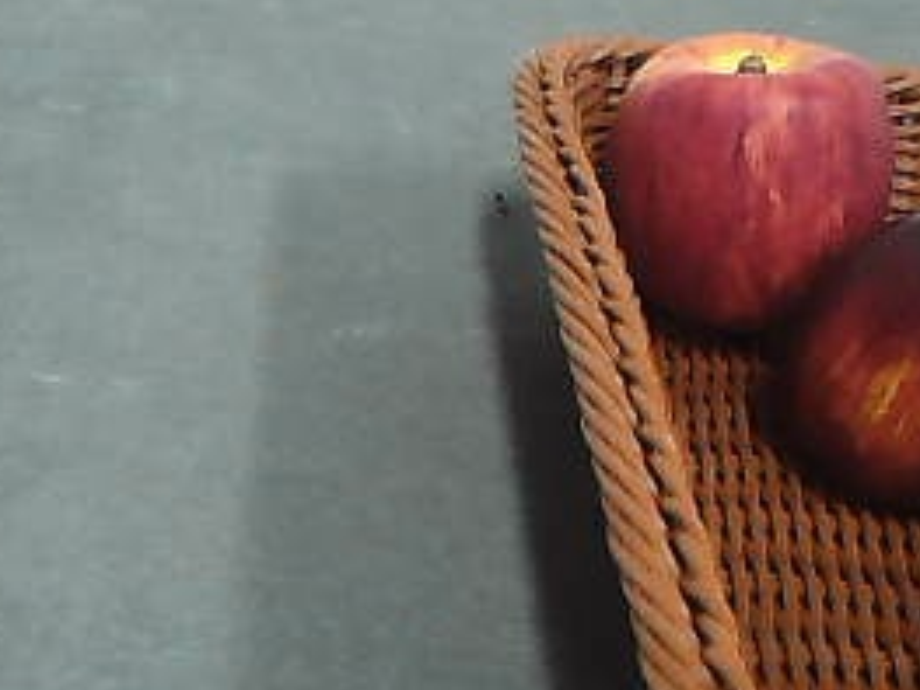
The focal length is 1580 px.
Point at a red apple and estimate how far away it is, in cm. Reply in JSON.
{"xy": [746, 159], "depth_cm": 36.6}
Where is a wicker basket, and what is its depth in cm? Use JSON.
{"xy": [795, 611], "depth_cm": 31.7}
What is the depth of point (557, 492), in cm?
35.5
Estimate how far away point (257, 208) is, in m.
0.454
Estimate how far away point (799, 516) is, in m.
0.344
